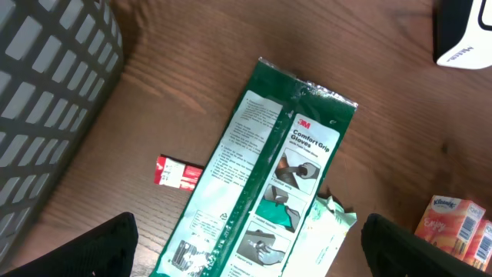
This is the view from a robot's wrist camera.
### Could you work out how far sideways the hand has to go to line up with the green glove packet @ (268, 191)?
Looks like 1.0 inches right.

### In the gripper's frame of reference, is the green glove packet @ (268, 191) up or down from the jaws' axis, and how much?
It's 4.4 inches down.

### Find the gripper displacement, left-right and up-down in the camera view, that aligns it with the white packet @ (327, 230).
Translate 3.7 inches right and 6.0 inches down.

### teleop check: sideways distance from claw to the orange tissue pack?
9.7 inches right, roughly.

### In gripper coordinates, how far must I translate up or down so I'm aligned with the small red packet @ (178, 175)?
Move the gripper 4.0 inches down.

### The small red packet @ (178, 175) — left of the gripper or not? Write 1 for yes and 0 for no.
1

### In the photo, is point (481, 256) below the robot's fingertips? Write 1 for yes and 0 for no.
1.

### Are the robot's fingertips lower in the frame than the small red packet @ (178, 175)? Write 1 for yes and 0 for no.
1.

